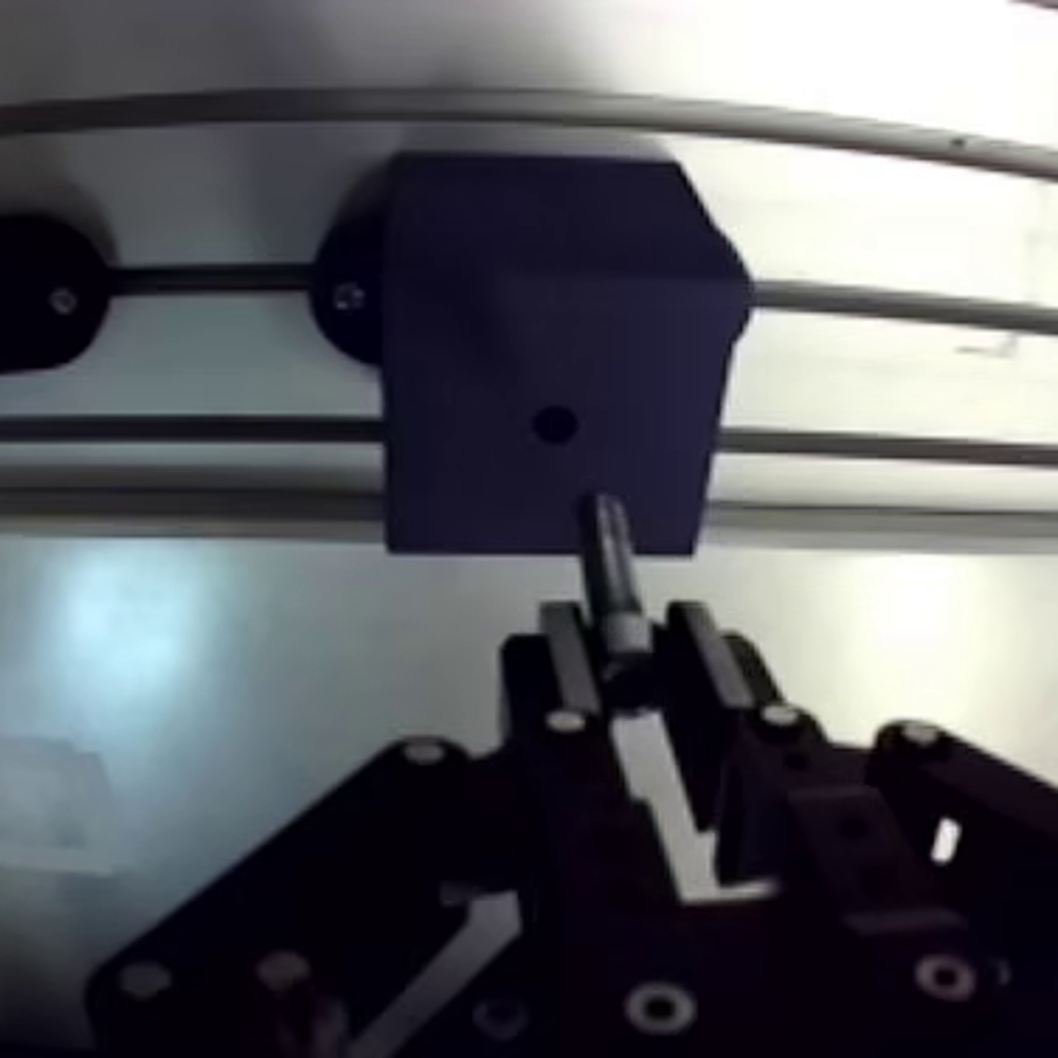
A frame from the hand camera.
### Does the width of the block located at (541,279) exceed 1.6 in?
yes

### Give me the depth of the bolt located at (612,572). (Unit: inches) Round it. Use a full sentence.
Seen from the camera, the bolt located at (612,572) lies at a depth of 7 in.

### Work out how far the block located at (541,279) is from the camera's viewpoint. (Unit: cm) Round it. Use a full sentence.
Measured from the camera, the block located at (541,279) is 21 cm away.

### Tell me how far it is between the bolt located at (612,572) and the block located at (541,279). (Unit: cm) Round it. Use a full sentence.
A straight line from the bolt located at (612,572) to the block located at (541,279) would be 6 cm long.

